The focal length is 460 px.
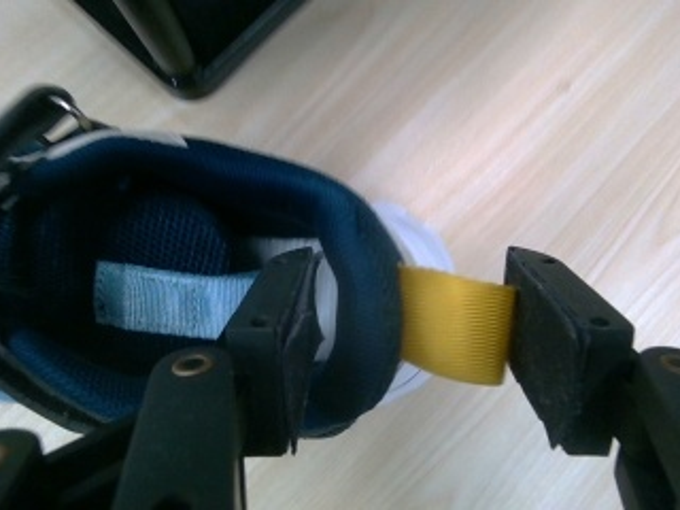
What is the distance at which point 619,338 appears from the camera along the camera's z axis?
68 mm

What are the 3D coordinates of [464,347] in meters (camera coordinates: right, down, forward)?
(0.026, 0.020, 0.096)

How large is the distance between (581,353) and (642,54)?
205 millimetres

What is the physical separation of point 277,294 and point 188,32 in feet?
0.436

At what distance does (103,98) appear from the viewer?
0.195 m

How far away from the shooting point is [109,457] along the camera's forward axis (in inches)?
2.52

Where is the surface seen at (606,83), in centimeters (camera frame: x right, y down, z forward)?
(12.3, -7.9, 20.5)

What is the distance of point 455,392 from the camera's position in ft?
0.628

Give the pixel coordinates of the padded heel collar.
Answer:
(358, 287)

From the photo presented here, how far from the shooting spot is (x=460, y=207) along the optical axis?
198 mm

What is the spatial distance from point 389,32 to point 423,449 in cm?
18.0

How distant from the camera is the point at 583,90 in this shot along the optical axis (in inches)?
8.04

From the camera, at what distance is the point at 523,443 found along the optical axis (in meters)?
0.190

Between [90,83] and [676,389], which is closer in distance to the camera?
[676,389]

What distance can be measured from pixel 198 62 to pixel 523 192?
14.6 centimetres

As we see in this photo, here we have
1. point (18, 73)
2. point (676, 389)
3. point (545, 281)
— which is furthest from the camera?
point (18, 73)

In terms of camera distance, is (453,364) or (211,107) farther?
(211,107)

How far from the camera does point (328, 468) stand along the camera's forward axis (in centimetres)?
18.8
